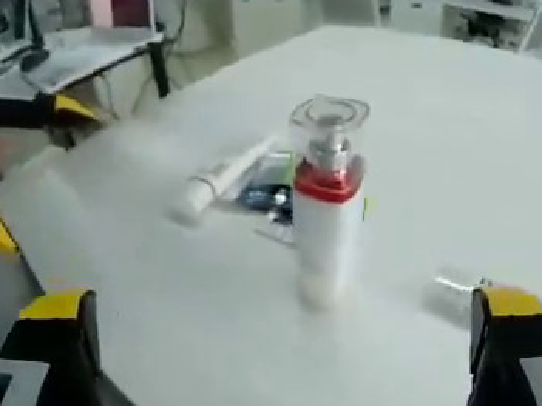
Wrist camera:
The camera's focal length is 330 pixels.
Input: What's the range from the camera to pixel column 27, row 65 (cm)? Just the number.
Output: 56.5
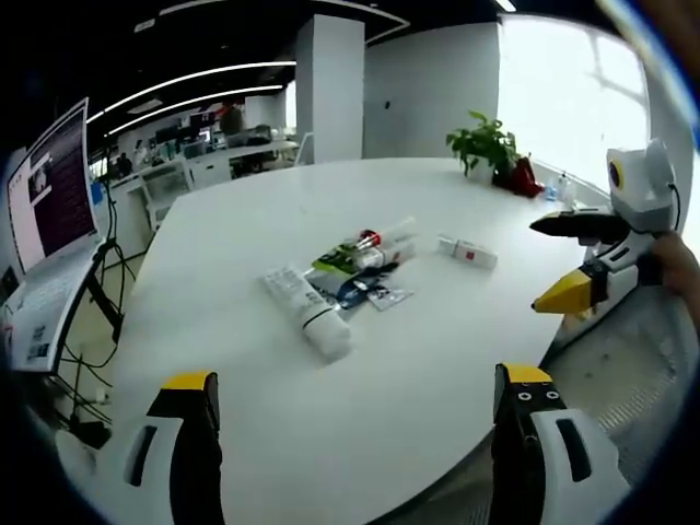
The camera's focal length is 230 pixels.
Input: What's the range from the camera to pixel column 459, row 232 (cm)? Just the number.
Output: 49.7
